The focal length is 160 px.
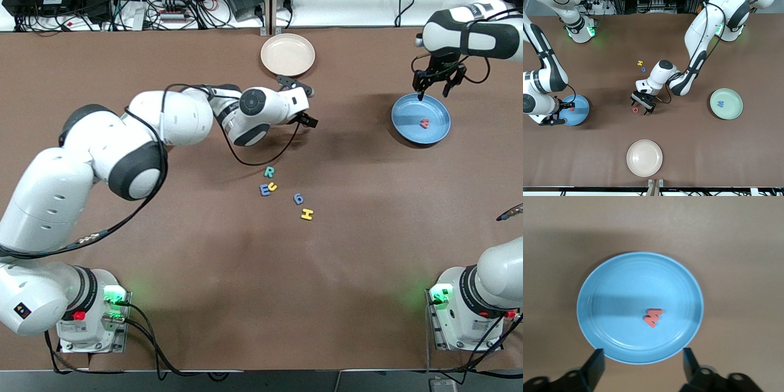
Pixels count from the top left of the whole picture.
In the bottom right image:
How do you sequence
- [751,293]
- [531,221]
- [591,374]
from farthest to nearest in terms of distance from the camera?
[751,293], [531,221], [591,374]

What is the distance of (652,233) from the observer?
0.749 feet

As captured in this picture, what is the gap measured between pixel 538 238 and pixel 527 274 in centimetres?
5.8

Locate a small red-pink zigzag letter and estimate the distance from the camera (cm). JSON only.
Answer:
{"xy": [653, 317], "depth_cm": 26.4}

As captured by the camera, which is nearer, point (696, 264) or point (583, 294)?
point (583, 294)

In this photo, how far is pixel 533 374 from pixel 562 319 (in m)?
0.139

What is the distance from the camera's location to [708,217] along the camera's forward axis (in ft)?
0.747

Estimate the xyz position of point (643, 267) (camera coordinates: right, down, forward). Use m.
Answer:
(-0.015, -0.040, 0.233)

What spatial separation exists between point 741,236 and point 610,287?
217 millimetres

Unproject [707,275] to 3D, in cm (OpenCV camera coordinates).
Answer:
(8.8, -3.2, 26.0)

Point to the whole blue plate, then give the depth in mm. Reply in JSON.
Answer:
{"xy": [640, 307], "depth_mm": 260}

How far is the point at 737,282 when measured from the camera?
269 millimetres

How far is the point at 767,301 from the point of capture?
288mm

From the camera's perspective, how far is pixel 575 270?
9.34 inches

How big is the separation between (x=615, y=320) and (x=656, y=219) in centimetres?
16.8

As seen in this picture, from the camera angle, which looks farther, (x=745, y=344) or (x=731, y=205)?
(x=745, y=344)

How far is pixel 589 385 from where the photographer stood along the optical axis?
0.115 meters

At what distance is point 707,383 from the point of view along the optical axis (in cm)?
9.6

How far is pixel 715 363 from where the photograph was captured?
1.088 ft
